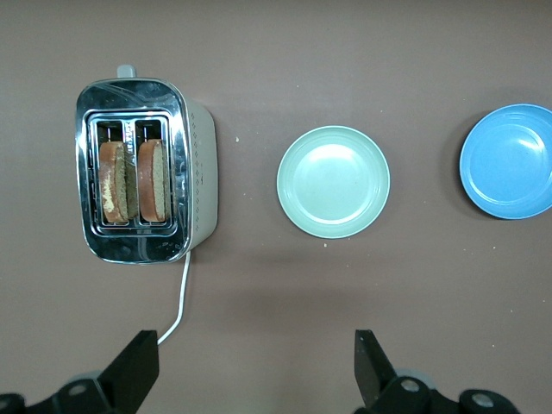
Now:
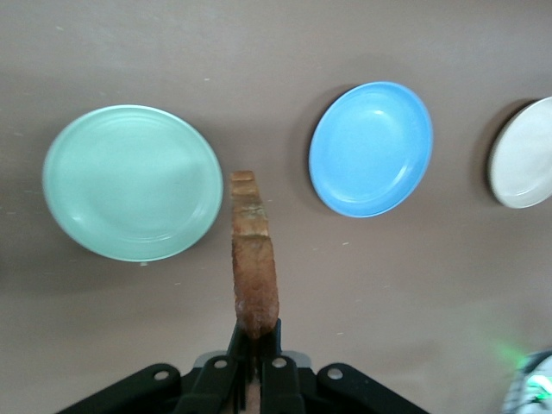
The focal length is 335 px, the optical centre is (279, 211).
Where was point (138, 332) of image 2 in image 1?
[314, 305]
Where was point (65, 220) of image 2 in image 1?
[283, 202]
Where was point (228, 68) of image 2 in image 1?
[396, 103]
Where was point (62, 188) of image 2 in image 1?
[284, 181]
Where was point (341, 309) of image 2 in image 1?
[495, 316]
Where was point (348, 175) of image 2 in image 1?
[494, 181]
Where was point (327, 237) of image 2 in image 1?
[476, 239]
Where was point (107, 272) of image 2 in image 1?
[299, 249]
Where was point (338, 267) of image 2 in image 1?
[489, 270]
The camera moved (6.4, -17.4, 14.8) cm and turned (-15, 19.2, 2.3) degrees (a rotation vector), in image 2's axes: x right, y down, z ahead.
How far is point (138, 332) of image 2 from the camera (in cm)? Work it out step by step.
Same point in image 1: (314, 305)
Lens distortion: small
With the camera's turn undone = (314, 305) rotated by (15, -19.2, -2.3) degrees = (202, 216)
Disparity in y = 216 - 332 = -116 px
Pixels from centre = 216 - 211 = 5 px
Depth = (focal length * move down - pixels from centre * move ahead) / disparity = (335 * (-17.4) - 5 * 14.8) / (-116) = (-5829 - 74) / (-116) = -5903 / (-116) = 50.9 cm
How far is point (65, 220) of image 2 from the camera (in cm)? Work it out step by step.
Same point in image 1: (283, 202)
Lens distortion: small
With the camera's turn undone = (283, 202) rotated by (15, -19.2, -2.3) degrees = (161, 110)
Disparity in y = 110 - 220 = -110 px
Pixels from centre = 110 - 211 = -101 px
Depth = (focal length * move down - pixels from centre * move ahead) / disparity = (335 * (-17.4) - (-101) * 14.8) / (-110) = (-5829 - (-1494.8)) / (-110) = -4334.2 / (-110) = 39.4 cm
